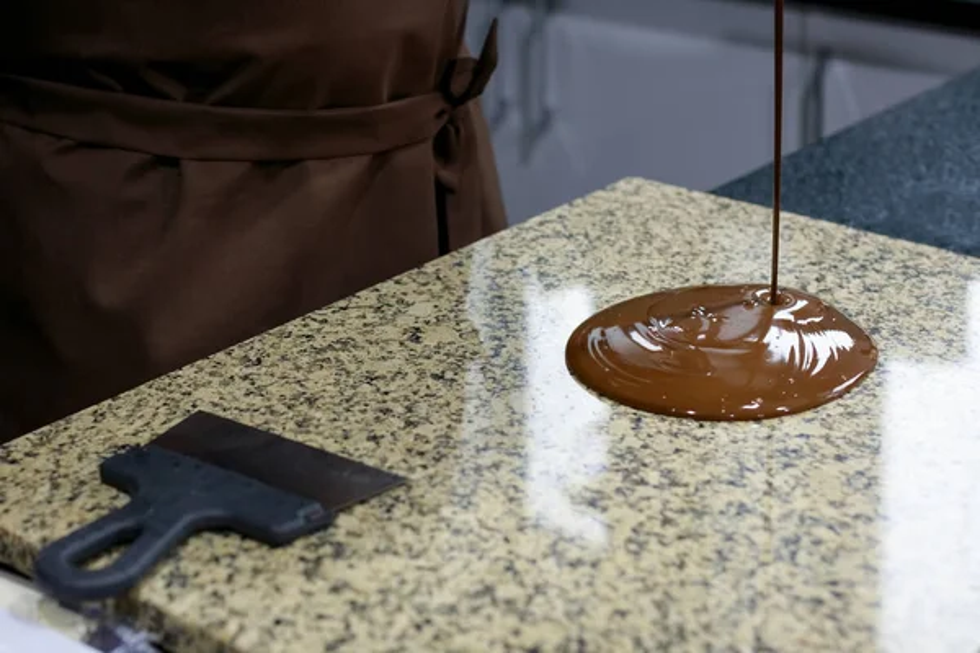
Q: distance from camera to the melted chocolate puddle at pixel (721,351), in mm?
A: 1572 mm.
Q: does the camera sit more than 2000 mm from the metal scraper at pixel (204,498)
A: Nope.
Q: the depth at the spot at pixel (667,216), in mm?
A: 1937 mm.
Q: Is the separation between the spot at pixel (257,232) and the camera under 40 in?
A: Nope.
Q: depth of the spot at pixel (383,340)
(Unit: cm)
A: 167.9 cm.
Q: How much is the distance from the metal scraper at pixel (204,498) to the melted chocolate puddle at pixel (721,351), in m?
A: 0.407 m.
